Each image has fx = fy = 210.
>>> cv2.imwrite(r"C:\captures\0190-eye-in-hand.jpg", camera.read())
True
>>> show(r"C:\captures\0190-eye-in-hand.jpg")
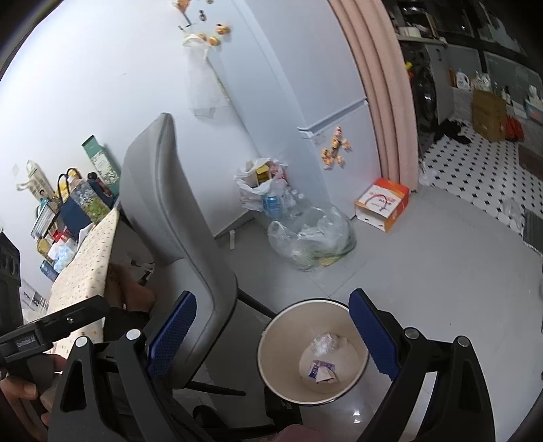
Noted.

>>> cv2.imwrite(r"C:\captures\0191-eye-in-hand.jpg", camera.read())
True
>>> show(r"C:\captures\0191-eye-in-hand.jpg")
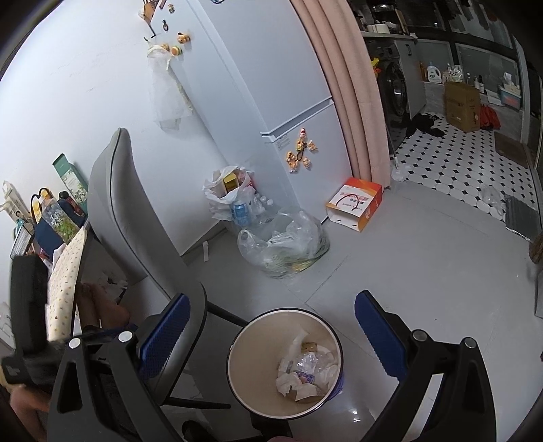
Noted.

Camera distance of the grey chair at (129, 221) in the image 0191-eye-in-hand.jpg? 33.0 centimeters
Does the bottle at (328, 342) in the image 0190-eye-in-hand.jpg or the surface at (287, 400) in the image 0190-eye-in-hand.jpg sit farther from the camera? the bottle at (328, 342) in the image 0190-eye-in-hand.jpg
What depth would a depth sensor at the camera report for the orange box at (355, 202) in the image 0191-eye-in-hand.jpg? 96.3 centimeters
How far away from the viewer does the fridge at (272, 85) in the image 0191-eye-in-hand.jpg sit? 62.2 centimeters
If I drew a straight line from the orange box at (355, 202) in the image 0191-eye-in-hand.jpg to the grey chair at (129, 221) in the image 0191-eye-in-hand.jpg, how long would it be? 93.8 centimeters
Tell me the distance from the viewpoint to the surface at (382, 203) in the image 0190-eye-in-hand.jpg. 93.4 centimeters
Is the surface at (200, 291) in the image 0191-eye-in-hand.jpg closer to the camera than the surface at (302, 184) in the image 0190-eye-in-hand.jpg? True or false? true
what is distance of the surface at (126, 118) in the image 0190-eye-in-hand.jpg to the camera 76.1 centimeters
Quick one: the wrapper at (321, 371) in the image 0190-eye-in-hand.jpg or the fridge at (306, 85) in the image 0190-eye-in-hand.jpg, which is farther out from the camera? the fridge
